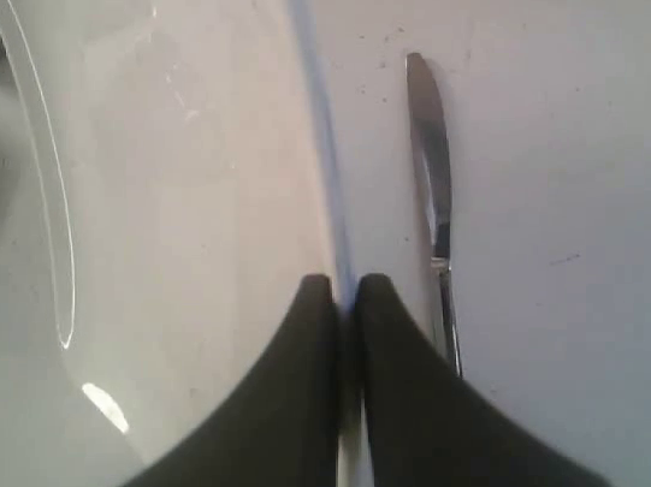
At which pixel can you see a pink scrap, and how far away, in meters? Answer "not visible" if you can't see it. not visible
Could you estimate how far the steel knife is from the camera (meters)? Answer "not visible" if you can't see it. 0.299 m
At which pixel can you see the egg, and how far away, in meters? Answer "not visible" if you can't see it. not visible
